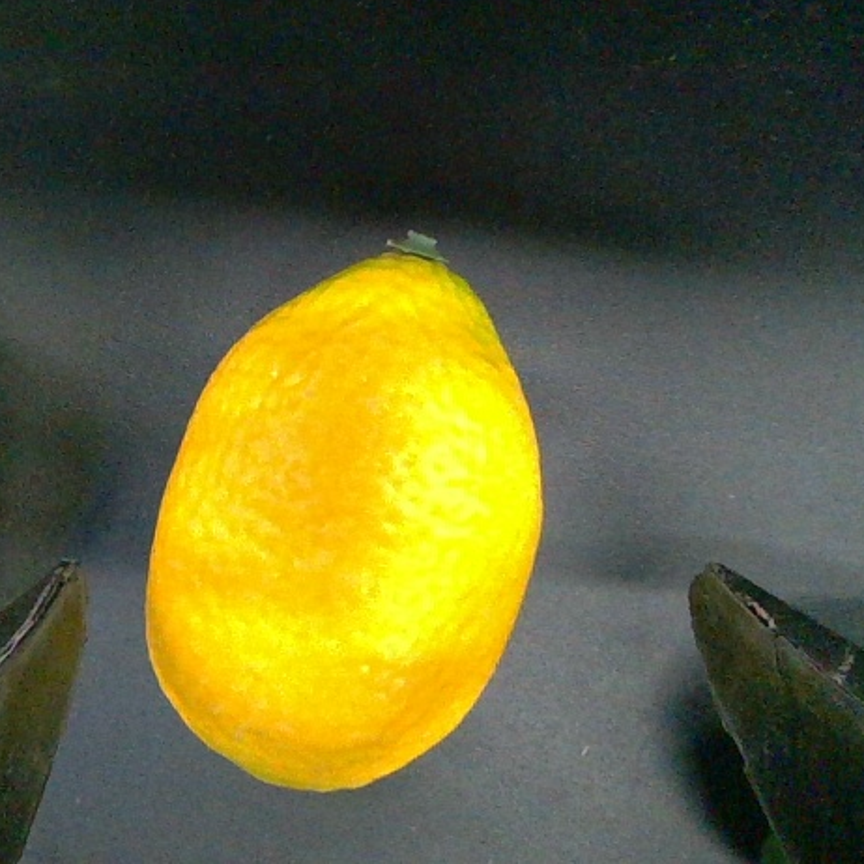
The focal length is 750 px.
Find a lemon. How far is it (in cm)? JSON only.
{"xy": [345, 530], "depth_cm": 9.3}
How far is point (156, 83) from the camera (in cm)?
13.9
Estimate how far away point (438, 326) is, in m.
0.101
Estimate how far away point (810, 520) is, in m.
0.138
